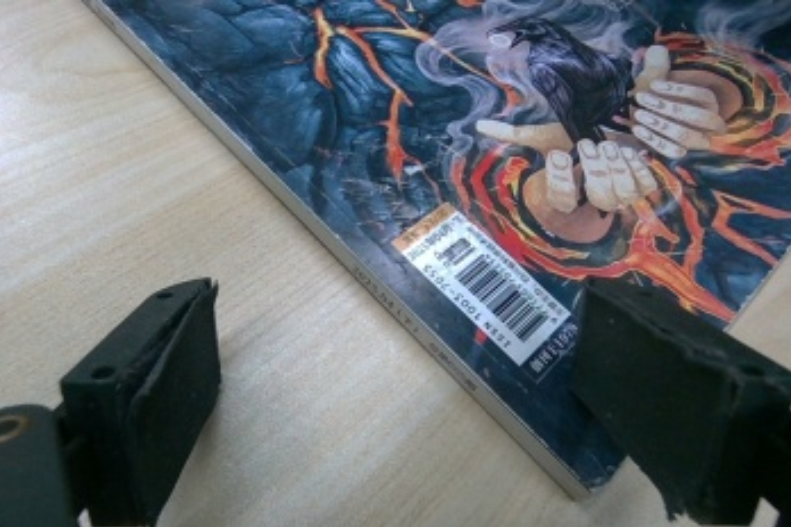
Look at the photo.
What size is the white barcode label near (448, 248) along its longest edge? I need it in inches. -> Probably 1.6 in.
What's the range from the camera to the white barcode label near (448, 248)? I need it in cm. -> Close to 11.7 cm.
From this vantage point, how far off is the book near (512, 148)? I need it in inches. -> It's roughly 5.3 in from the lens.
